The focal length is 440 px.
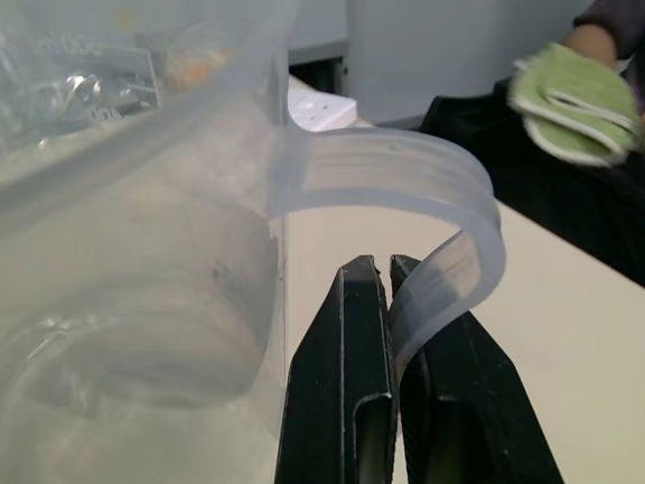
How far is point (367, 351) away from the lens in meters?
0.063

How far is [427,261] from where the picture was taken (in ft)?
0.243

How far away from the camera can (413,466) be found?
2.61 inches

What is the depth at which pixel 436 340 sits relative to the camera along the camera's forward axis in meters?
0.066

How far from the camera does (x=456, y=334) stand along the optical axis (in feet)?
0.219

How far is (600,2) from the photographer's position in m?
0.786

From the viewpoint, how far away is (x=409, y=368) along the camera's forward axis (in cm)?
6.6

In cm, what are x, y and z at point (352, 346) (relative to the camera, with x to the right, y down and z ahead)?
(0.4, 1.5, 6.4)

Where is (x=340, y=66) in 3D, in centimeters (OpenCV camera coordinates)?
(3.7, -34.8, 88.3)

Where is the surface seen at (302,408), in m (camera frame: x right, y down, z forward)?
(-0.003, 0.022, 0.059)

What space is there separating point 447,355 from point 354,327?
0.014m

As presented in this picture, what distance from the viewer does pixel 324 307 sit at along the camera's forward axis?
0.239 feet

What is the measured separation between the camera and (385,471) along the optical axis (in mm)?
63
